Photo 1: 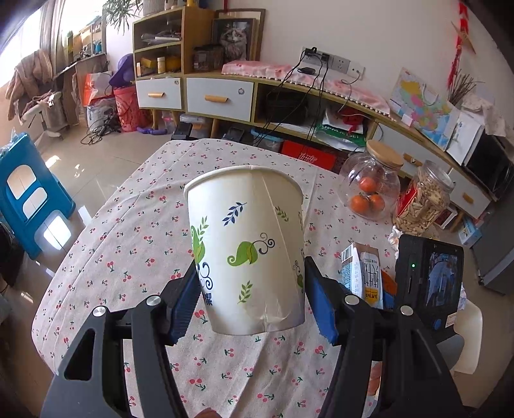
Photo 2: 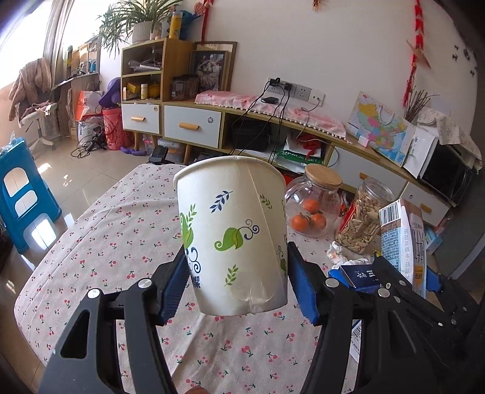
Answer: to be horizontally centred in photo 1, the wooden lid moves left.
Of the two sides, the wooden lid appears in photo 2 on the right.
